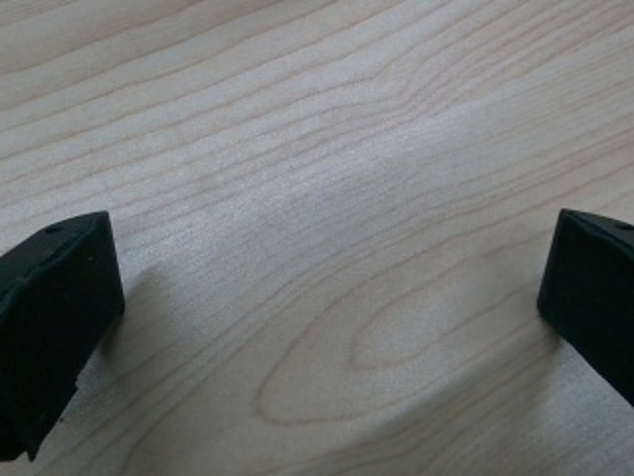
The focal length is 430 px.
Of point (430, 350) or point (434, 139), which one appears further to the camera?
point (434, 139)

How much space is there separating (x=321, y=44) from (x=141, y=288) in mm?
88

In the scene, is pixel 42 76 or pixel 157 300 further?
pixel 42 76

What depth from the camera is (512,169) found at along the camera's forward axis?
0.386 feet

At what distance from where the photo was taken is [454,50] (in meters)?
0.132

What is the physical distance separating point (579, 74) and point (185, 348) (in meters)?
0.136

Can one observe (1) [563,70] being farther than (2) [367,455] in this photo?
Yes

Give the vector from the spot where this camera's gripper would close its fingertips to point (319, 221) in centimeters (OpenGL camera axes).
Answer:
(-0.5, 0.6, 0.3)

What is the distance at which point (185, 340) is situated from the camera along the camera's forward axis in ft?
0.315

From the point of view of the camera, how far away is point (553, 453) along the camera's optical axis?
0.303 feet

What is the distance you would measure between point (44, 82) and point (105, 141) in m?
0.028

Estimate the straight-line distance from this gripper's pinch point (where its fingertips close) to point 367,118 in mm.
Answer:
38

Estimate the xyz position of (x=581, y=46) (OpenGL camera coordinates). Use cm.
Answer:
(8.2, 6.0, -13.6)

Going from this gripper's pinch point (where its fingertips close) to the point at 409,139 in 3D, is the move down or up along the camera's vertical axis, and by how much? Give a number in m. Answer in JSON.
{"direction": "up", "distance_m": 0.029}

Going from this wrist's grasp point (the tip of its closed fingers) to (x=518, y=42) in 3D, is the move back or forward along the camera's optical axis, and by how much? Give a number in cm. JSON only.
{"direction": "forward", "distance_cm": 2.3}

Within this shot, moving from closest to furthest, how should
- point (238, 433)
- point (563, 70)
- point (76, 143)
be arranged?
point (238, 433), point (76, 143), point (563, 70)

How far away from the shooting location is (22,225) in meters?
0.102

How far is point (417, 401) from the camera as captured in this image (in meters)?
0.095

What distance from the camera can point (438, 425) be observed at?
0.093 meters

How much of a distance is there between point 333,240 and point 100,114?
7.3 cm

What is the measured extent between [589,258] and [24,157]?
131mm

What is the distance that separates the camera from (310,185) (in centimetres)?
11.2

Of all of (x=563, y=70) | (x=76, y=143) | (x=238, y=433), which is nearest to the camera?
(x=238, y=433)

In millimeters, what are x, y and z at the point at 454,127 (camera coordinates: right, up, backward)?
(38, 31, -121)

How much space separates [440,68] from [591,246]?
0.247ft

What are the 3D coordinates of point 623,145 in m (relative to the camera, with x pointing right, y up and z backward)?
(0.086, 0.026, -0.123)

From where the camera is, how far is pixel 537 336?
0.102m
